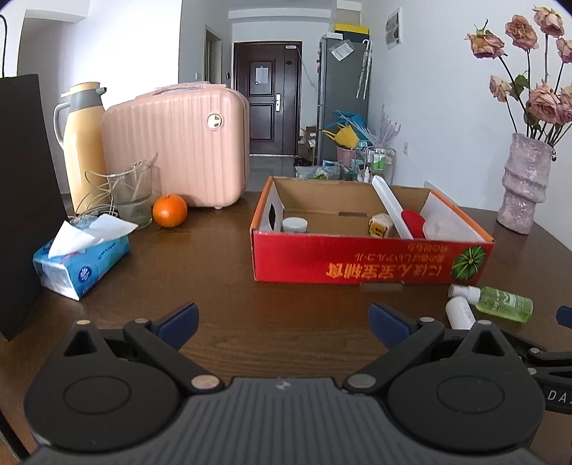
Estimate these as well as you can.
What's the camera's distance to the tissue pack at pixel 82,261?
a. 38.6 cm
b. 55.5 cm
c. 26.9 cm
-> c. 26.9 cm
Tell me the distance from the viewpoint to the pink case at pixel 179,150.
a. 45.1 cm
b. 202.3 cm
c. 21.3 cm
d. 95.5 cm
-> a. 45.1 cm
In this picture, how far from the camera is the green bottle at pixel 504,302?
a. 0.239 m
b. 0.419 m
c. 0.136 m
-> a. 0.239 m
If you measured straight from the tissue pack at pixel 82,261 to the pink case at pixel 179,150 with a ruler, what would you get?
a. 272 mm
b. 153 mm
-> a. 272 mm
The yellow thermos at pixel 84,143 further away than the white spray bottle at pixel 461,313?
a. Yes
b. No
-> a. Yes
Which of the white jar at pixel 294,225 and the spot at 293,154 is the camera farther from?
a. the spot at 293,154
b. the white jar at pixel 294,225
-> a. the spot at 293,154
